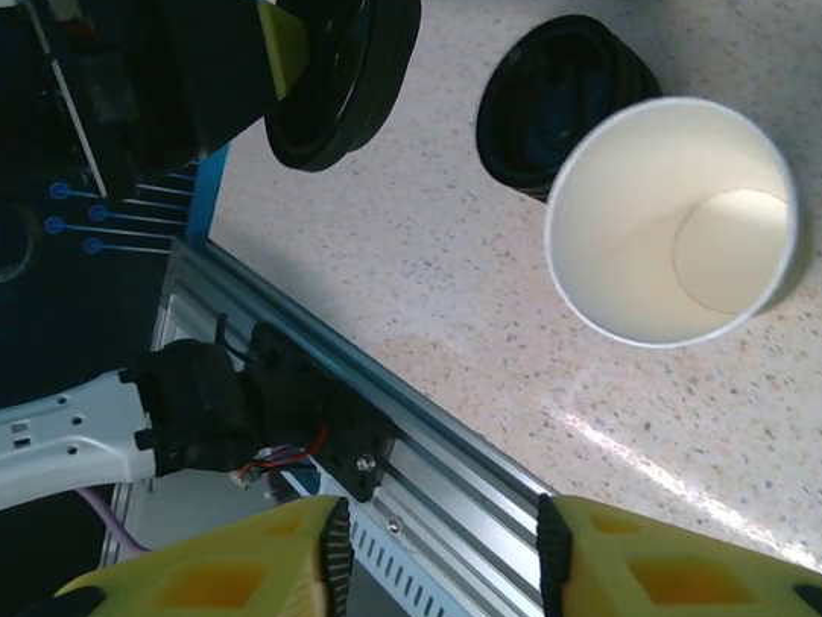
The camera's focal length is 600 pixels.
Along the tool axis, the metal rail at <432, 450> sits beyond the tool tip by 264mm.
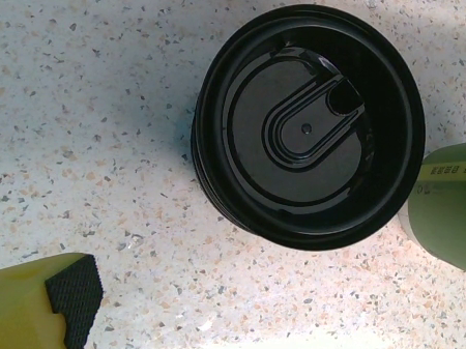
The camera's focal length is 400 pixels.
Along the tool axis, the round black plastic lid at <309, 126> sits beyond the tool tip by 78mm.
